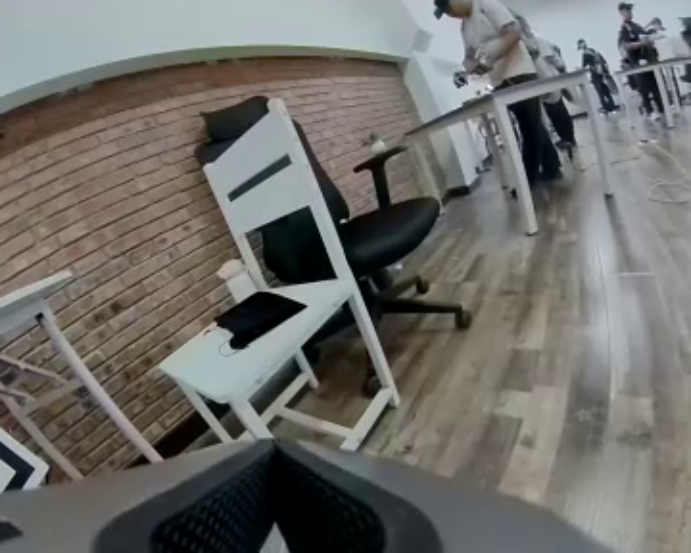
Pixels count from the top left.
- Where in the image do you see the dark office chair, and how far from the camera (in centimeters)?
= (384, 229), 86.8 centimetres
- I want the one farther from the camera, the spot at (453, 135) or the spot at (64, 98).
= spot at (453, 135)
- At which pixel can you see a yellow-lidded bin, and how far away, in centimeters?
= Can't see any yellow-lidded bin
